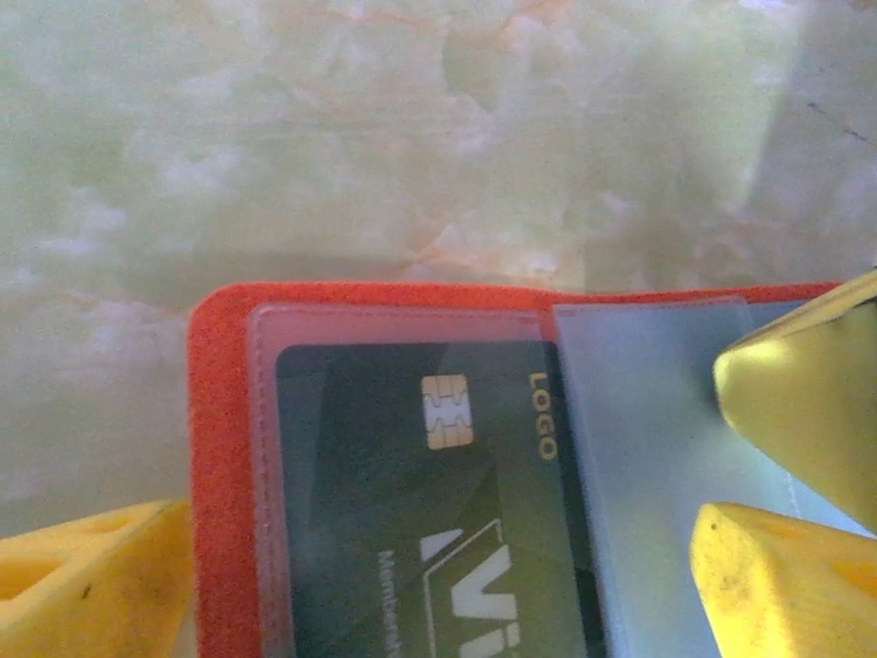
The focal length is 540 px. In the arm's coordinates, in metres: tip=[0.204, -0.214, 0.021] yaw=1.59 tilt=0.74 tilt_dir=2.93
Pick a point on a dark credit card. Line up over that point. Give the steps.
Dark credit card: pixel (436, 528)
Where the gripper would land: (444, 496)
Offset right in the image ≈ -0.004 m
Offset up in the image ≈ -0.004 m
Image right, in the arm's axes = (cos(yaw), sin(yaw)) = (cos(1.59), sin(1.59)) = (-0.019, 1.000)
Image up, in the arm's axes = (-sin(yaw), cos(yaw)) = (-1.000, -0.019)
Move = offset right × image right + offset up × image up = -0.004 × (-0.019, 1.000) + (-0.004) × (-1.000, -0.019) = (0.004, -0.004) m
New position = tip + move = (0.204, -0.214) + (0.004, -0.004) = (0.208, -0.218) m
Distance to move = √(0.004² + (-0.004)²) = 0.006 m
Lined up before the move (within 0.02 m)? 0.006 < 0.02, so yes
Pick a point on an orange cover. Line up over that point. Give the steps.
Orange cover: pixel (217, 328)
Where the gripper would land: (444, 496)
Offset right in the image ≈ -0.038 m
Offset up in the image ≈ 0.025 m
Image right, in the arm's axes = (cos(yaw), sin(yaw)) = (cos(1.59), sin(1.59)) = (-0.019, 1.000)
Image up, in the arm's axes = (-sin(yaw), cos(yaw)) = (-1.000, -0.019)
Move = offset right × image right + offset up × image up = -0.038 × (-0.019, 1.000) + 0.025 × (-1.000, -0.019) = (-0.024, -0.038) m
New position = tip + move = (0.204, -0.214) + (-0.024, -0.038) = (0.180, -0.252) m
Distance to move = √((-0.024)² + (-0.038)²) = 0.045 m
Lined up before the move (within 0.02 m)? 0.045 ≥ 0.02, so no
